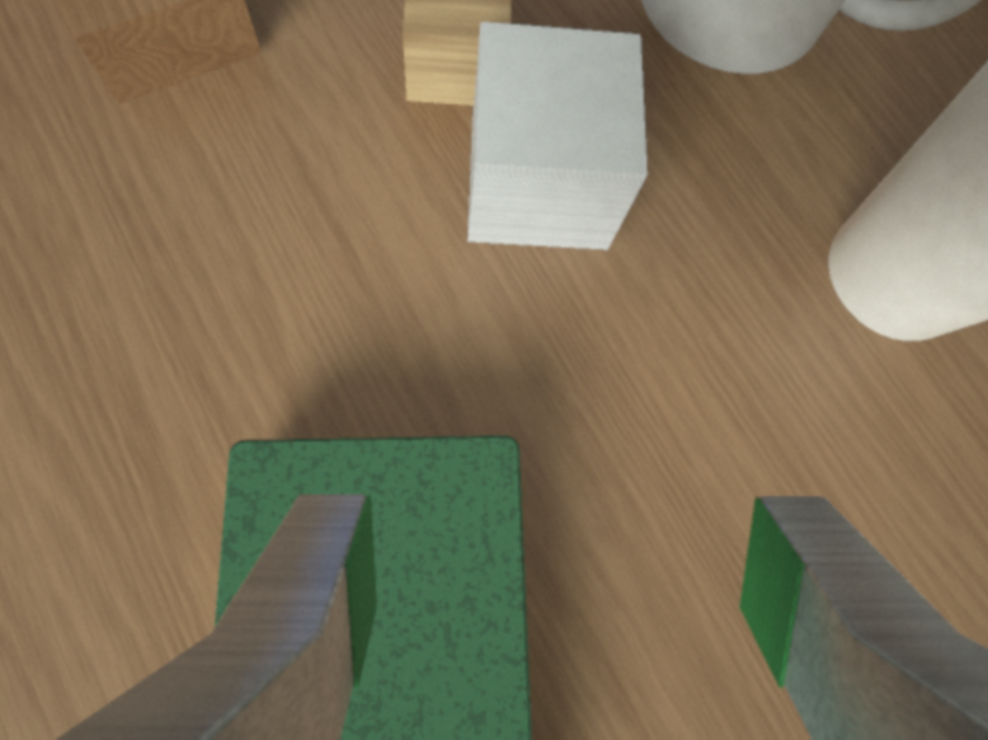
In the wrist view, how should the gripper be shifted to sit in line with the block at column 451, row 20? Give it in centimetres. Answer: 2.2 cm to the left; 8.4 cm up
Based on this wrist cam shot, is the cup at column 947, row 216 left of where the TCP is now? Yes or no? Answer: no
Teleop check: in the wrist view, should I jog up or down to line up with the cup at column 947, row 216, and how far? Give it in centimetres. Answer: 3.2 cm up
